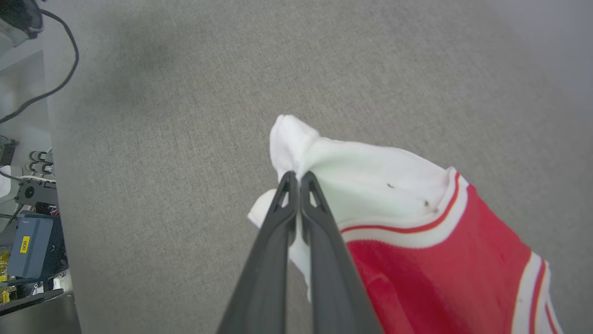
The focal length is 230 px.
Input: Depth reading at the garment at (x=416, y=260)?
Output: 15.6 centimeters
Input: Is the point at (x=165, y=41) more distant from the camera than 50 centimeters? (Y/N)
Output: N
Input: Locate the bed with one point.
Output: no bed visible
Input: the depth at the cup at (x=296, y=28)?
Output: not found
